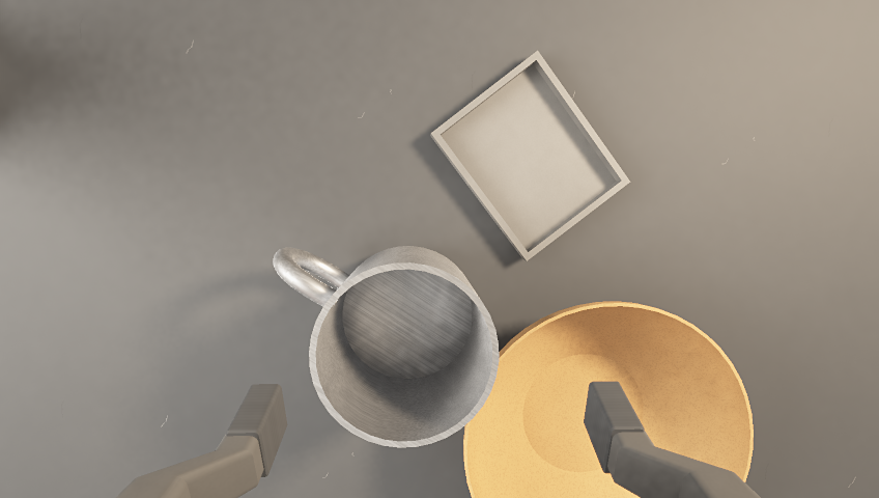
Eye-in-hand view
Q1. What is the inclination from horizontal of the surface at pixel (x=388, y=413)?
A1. 90 degrees

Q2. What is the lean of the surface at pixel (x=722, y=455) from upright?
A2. 27 degrees

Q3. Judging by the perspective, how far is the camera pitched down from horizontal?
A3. 84 degrees

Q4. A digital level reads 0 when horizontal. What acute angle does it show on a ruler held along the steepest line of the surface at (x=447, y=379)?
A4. 90 degrees

